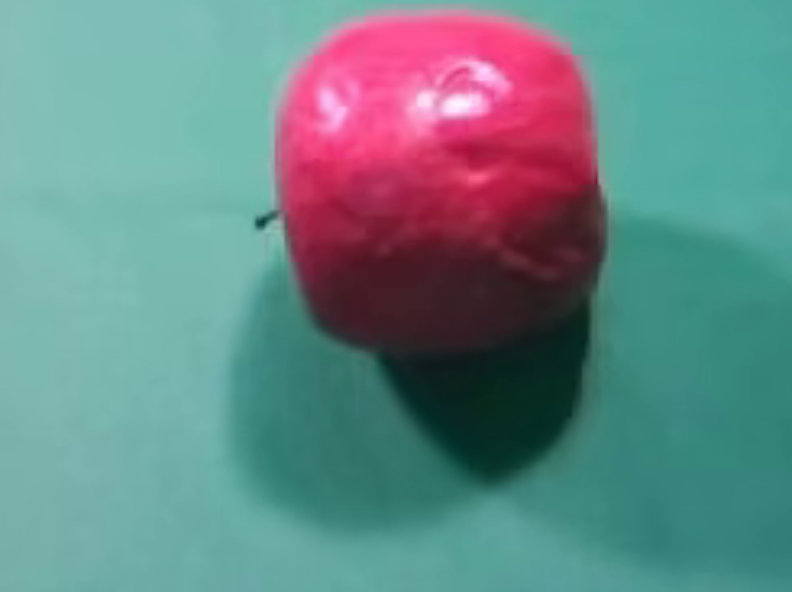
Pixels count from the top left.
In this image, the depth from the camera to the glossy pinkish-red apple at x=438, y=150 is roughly 31.8 cm.
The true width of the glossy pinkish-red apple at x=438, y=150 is 6.6 cm.
